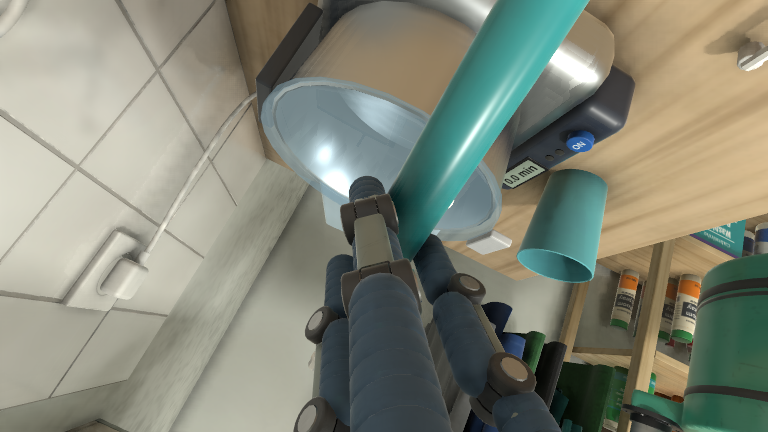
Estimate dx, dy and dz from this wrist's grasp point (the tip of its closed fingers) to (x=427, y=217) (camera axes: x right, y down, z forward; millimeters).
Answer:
(19, -15, -13)

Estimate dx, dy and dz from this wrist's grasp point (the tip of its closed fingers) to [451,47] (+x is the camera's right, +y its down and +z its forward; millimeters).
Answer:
(41, -115, 55)

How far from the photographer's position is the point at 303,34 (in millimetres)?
268

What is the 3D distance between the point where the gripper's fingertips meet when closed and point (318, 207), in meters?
1.179

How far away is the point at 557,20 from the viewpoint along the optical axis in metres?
0.134

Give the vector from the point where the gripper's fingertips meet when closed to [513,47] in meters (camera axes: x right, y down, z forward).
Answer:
(0.046, -0.074, -0.039)

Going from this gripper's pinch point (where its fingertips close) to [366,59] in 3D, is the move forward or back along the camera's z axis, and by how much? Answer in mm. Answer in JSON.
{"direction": "forward", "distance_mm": 47}

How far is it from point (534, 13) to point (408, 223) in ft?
0.287

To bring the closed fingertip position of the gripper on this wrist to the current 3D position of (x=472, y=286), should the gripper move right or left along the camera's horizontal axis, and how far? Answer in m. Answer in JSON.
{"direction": "right", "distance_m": 0.036}

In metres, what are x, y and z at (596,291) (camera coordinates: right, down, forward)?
(0.769, 0.273, 1.421)

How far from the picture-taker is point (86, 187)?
0.342 m

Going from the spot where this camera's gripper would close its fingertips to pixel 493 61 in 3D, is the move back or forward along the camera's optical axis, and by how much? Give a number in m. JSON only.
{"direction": "back", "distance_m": 0.036}

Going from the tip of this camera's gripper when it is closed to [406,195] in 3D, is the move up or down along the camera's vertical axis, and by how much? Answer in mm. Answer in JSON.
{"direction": "up", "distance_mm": 24}

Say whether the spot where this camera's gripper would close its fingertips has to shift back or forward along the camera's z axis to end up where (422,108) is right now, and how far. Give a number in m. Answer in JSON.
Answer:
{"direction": "forward", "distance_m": 0.035}

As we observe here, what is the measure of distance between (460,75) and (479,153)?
0.030 metres

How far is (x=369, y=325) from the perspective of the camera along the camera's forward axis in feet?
0.247

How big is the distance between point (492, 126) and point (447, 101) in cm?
2.0

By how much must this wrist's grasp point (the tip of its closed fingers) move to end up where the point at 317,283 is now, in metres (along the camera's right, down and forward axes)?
(-0.212, 0.201, 1.084)

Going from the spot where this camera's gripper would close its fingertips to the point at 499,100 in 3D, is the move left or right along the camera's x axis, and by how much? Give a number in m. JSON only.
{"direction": "right", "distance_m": 0.043}

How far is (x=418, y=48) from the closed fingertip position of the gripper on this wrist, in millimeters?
124
